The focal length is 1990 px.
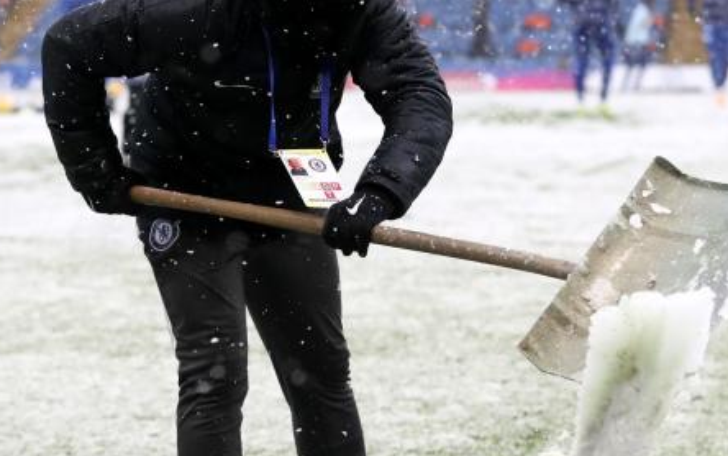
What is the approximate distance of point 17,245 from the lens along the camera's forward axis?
918cm

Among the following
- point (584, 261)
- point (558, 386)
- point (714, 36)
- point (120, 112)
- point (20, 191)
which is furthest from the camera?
point (714, 36)

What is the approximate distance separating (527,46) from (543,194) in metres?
20.2

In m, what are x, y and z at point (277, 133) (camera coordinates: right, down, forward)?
(-0.15, -0.16, 3.43)

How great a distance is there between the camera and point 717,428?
16.8 ft

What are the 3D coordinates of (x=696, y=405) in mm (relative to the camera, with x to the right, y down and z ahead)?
(898, 481, 5420)

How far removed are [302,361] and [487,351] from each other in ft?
9.51

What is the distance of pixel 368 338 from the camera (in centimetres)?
667

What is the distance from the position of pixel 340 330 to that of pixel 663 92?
22.4m

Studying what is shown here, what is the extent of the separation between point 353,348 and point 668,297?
133 inches

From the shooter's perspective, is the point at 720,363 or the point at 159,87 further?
the point at 720,363

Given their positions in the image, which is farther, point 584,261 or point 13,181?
point 13,181

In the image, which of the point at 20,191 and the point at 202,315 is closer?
the point at 202,315

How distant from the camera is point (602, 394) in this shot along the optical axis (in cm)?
310

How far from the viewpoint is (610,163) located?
44.5ft

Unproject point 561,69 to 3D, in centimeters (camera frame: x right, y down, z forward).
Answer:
(299, -240, 3022)

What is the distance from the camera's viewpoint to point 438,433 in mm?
5139

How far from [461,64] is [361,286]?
76.1 ft

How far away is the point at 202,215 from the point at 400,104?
1.30 ft

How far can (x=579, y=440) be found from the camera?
3119 mm

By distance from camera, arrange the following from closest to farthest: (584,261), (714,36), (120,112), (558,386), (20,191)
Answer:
1. (584,261)
2. (558,386)
3. (20,191)
4. (120,112)
5. (714,36)

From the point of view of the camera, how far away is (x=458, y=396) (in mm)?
5663

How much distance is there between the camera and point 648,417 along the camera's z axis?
3.12 metres
